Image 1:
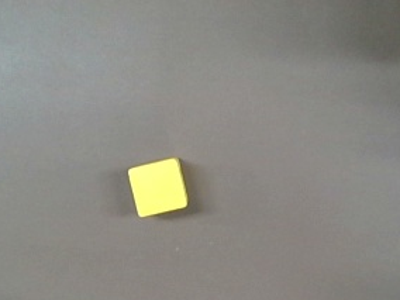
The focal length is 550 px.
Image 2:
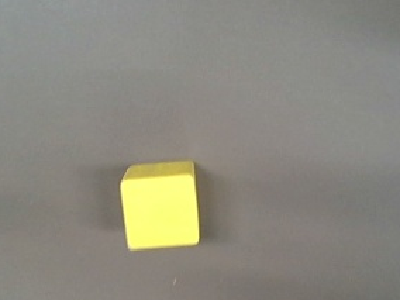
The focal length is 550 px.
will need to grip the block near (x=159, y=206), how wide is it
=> 0.053 m
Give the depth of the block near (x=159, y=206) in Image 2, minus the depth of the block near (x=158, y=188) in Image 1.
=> -0.168 m
